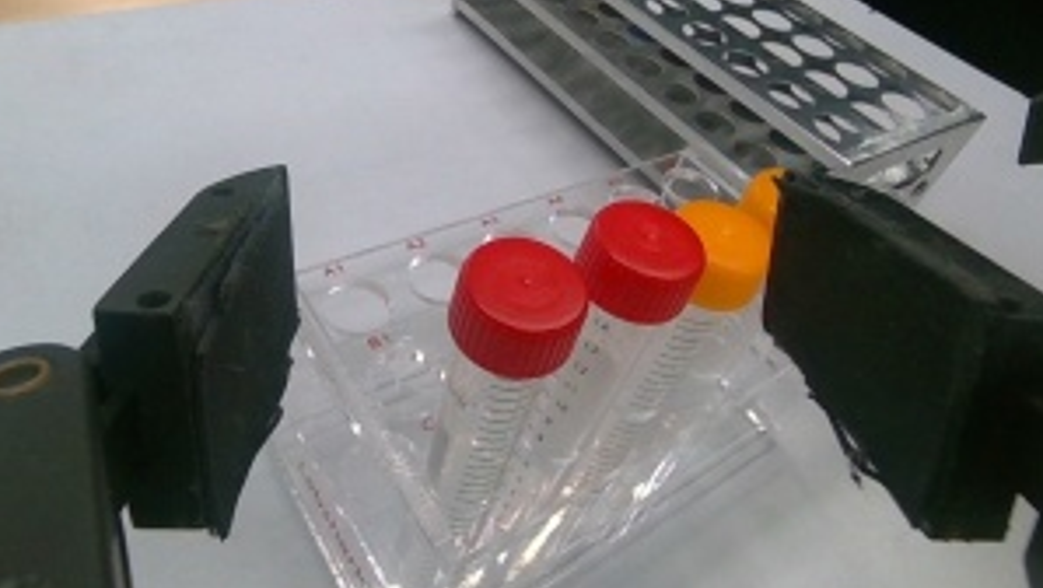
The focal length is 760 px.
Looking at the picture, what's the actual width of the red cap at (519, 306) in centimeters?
Approx. 2.0 cm.
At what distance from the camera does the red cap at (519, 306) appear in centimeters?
Approx. 11.5 cm.
